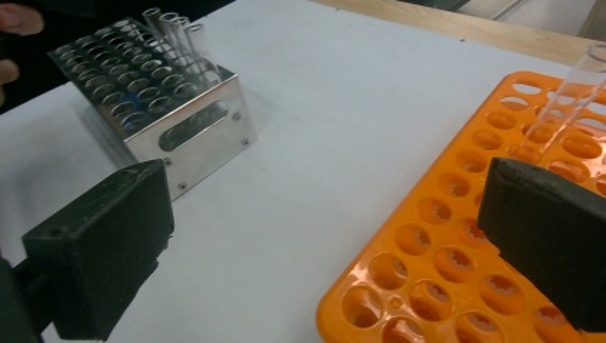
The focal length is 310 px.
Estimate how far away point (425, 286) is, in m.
0.15
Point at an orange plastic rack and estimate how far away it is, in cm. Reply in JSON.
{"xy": [428, 287], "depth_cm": 14.7}
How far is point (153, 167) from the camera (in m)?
0.08
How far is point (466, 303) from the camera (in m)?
0.14
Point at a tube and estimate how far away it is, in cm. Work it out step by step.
Location: (582, 86)
Edge pixels: (555, 97), (577, 115)
Span in the image = √((577 − 555)² + (115 − 97)²) = 28 px
True span ≈ 1.4 cm
Distance = focal length × true span / span in the image = 310 × 1.4 / 28 = 15.5 cm
